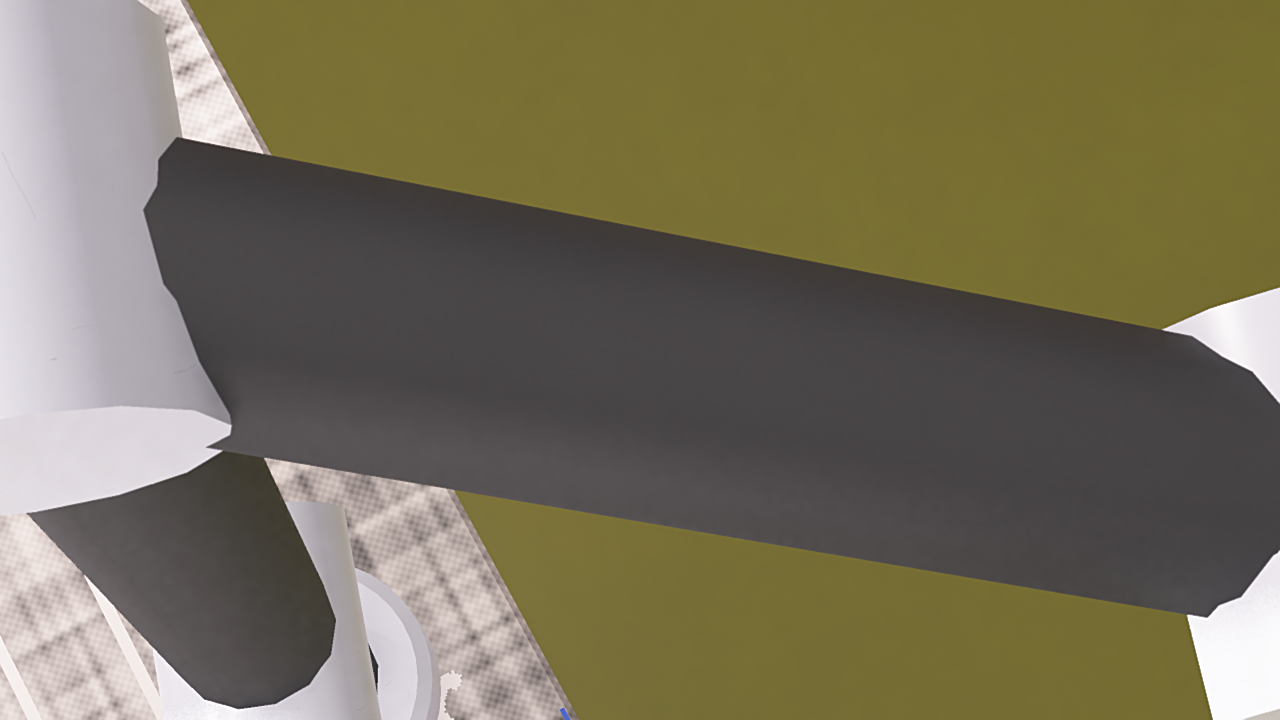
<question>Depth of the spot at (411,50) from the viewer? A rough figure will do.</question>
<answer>1795 millimeters or so.</answer>
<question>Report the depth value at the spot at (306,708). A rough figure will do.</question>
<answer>Maybe 714 millimeters.</answer>
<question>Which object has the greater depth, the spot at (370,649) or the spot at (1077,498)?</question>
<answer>It would be the spot at (370,649).</answer>
